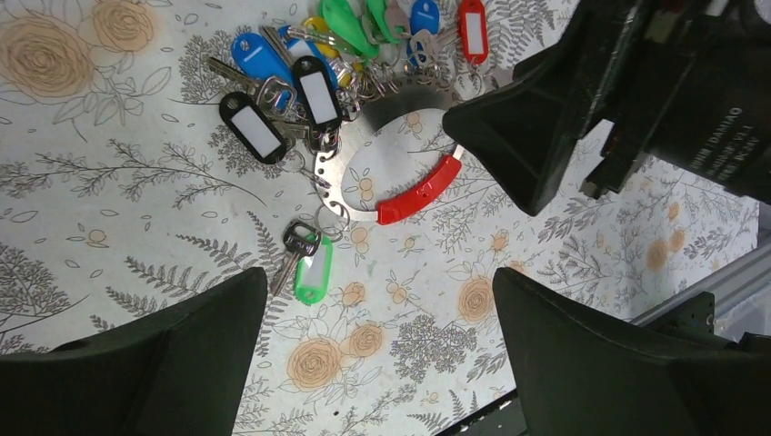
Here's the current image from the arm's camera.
<question>Is it left or right that the black-framed tag @ column 242, row 115 needs to move in order to be horizontally centred in the image?</question>
<answer>right</answer>
<question>Hey, the place where the thin green plastic key tag @ column 314, row 265 is: how would the black-framed tag @ column 242, row 115 have to move to get there, in the camera's left/right, up/down and forward/back?</question>
<answer>1.4 inches to the right / 3.7 inches down / 1.4 inches forward</answer>
<question>Would the black-framed tag @ column 242, row 115 be too wide to fit between fingers spread 2 inches apart? (yes/no)</question>
<answer>no</answer>
